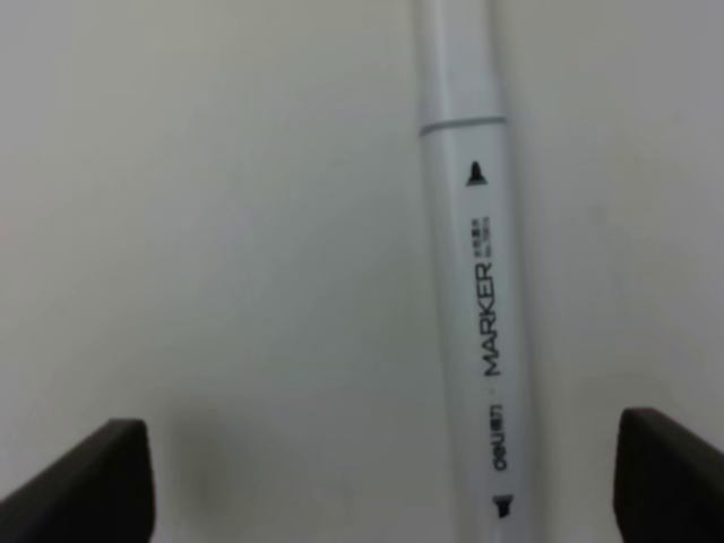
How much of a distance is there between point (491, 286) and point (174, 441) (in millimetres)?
73

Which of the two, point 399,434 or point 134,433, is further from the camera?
point 399,434

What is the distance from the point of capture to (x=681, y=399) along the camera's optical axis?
152 millimetres

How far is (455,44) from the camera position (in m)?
0.140

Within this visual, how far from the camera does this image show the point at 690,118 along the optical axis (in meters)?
0.146

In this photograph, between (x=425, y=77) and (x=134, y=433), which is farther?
(x=425, y=77)

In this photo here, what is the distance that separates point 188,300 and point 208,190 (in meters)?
0.023

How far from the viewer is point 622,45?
14.3 centimetres

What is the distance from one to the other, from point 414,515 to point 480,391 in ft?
0.113

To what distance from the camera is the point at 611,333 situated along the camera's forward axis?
149 mm

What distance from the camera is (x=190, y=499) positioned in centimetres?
14.6

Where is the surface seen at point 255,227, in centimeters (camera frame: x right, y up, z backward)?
(-2.3, 0.9, -14.1)

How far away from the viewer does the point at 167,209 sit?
0.140 m

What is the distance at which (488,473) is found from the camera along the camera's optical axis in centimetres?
13.7

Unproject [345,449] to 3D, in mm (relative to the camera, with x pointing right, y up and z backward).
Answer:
(-4, -38, -148)

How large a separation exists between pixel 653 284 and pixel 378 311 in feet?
0.195

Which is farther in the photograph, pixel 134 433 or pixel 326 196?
pixel 326 196
